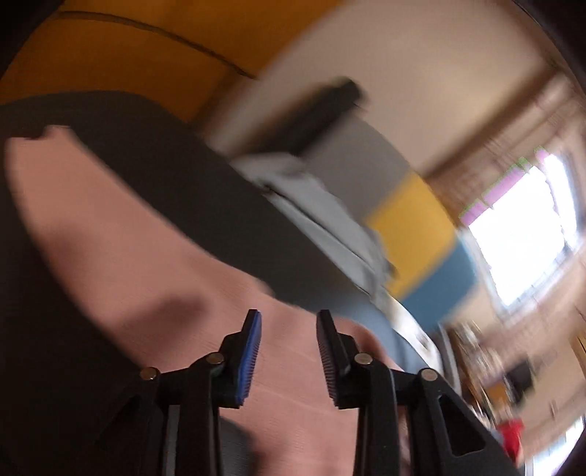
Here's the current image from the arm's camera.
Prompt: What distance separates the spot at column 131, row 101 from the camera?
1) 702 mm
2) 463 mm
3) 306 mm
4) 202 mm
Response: 3) 306 mm

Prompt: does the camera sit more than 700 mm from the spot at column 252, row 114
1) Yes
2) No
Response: 1) Yes

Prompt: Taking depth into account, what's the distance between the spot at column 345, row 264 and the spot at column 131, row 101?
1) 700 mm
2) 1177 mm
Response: 1) 700 mm

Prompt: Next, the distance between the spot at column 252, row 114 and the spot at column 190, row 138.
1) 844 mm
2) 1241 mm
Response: 1) 844 mm

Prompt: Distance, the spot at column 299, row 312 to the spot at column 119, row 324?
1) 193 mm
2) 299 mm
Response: 1) 193 mm

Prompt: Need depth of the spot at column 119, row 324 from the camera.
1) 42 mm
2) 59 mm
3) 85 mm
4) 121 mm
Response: 4) 121 mm

